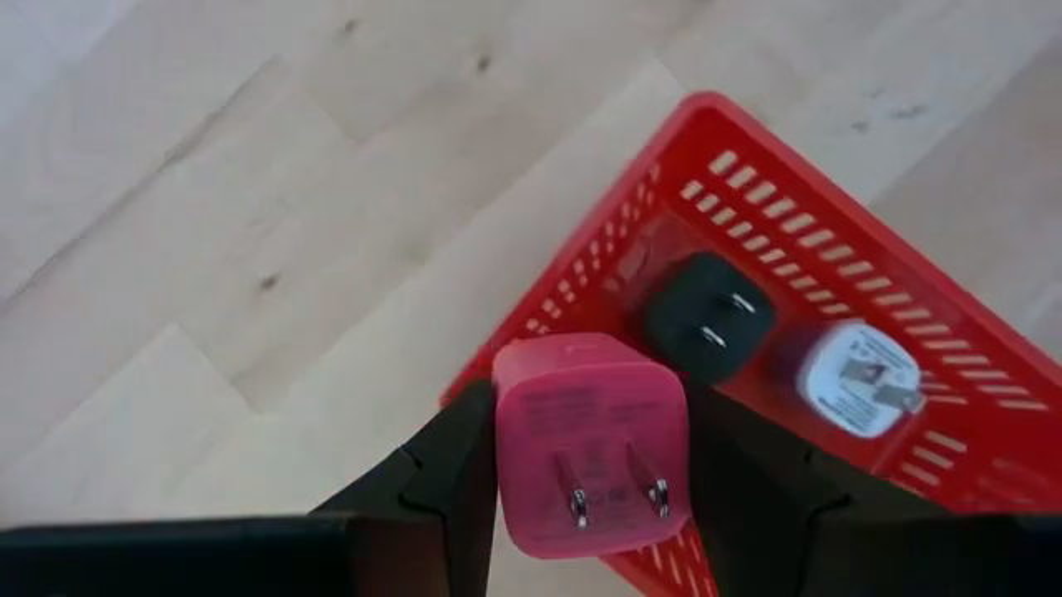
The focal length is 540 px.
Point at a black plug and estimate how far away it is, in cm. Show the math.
Position in the image: (707, 315)
Opposite edges: (664, 283), (749, 357)
Size in pixels = sqrt((749 - 664)**2 + (357 - 283)**2) = 113 px
Physical size ~ 3.4 cm
Distance from the camera = focal length * physical size / size in pixels = 540 * 3.4 / 113 = 16.2 cm
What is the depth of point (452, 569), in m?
0.06
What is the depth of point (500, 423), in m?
0.09
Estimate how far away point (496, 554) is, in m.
0.20
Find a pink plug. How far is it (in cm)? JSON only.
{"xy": [591, 440], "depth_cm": 8.8}
